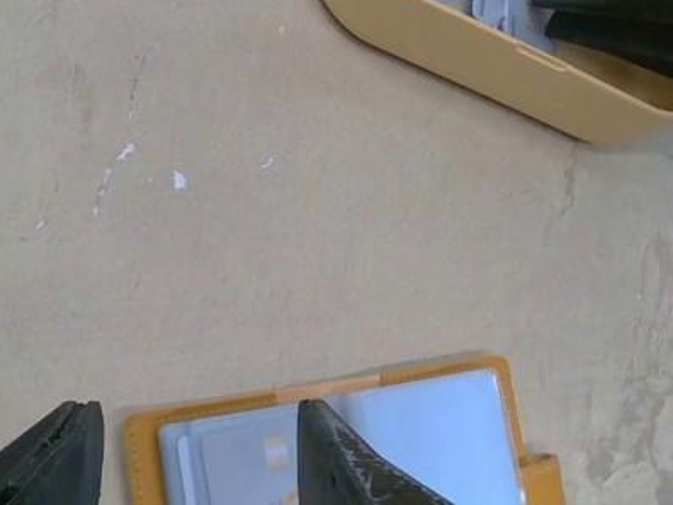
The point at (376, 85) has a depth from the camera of 0.318 m.
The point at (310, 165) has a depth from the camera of 0.294 m.
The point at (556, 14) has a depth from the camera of 0.345 m.
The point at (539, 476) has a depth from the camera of 0.295 m.
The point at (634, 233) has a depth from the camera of 0.369 m.
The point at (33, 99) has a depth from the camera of 0.248 m.
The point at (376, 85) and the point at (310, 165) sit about 0.051 m from each other.
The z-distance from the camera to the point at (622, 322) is 0.352 m.
